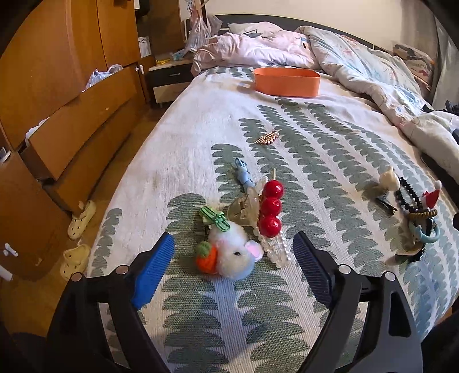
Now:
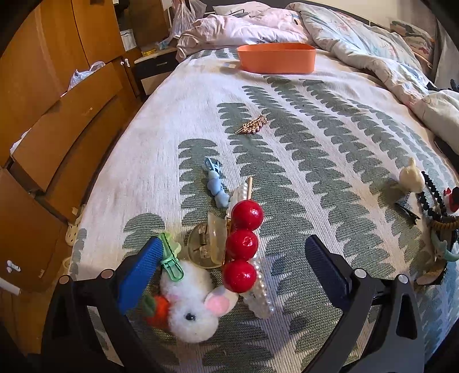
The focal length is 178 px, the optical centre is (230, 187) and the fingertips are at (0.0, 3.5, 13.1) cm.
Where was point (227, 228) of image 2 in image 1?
[259, 200]
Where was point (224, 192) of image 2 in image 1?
[250, 182]
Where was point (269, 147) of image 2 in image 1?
[280, 154]
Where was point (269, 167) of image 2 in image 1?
[281, 169]
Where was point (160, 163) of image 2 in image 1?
[197, 159]
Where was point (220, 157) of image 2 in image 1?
[245, 159]
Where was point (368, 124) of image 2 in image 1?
[358, 142]
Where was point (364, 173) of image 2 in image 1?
[352, 177]
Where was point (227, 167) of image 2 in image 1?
[250, 166]
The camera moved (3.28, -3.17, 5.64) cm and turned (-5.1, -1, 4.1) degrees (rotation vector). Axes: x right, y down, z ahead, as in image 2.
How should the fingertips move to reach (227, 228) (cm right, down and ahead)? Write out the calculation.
Same point in image 1: (259, 200)
Lens distortion: small
Without the rotation = (259, 200) rotated by (5.1, 1, -4.1) degrees = (262, 182)
Disparity in y = 182 - 228 = -46 px
Pixels from centre = 182 - 187 = -5 px
Depth = (focal length · move down - pixels from centre · move ahead) / disparity = (178 · (-3.17) - (-5) · 5.64) / (-46) = (-564.26 - (-28.2)) / (-46) = -536.06 / (-46) = 11.7 cm
Right of the camera = (x - centre x) · depth / focal length = (227 - 230) · 11.7 / 178 = -0.2 cm
Down from the camera = (y - centre y) · depth / focal length = (228 - 187) · 11.7 / 178 = 2.7 cm
Offset = (right, down, depth) - fingertips = (-0.2, 2.7, 11.7) - (0.0, 3.5, 13.1) = (-0.2, -0.8, -1.4) cm
If I closed now, would that point be between the fingertips? maybe
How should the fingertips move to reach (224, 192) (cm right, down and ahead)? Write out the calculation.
Same point in image 1: (250, 182)
Lens distortion: small
Without the rotation = (250, 182) rotated by (5.1, 1, -4.1) degrees = (252, 164)
Disparity in x = 252 - 224 = 28 px
Pixels from centre = 252 - 230 = 22 px
Depth = (focal length · move right - pixels from centre · move ahead) / disparity = (178 · 3.28 - 22 · 5.64) / 28 = (583.84 - 124.08) / 28 = 459.76 / 28 = 16.4 cm
Right of the camera = (x - centre x) · depth / focal length = (224 - 230) · 16.4 / 178 = -0.6 cm
Down from the camera = (y - centre y) · depth / focal length = (192 - 187) · 16.4 / 178 = 0.5 cm
Offset = (right, down, depth) - fingertips = (-0.6, 0.5, 16.4) - (0.0, 3.5, 13.1) = (-0.6, -3.0, 3.3) cm
If I closed now, would that point be between the fingertips? no
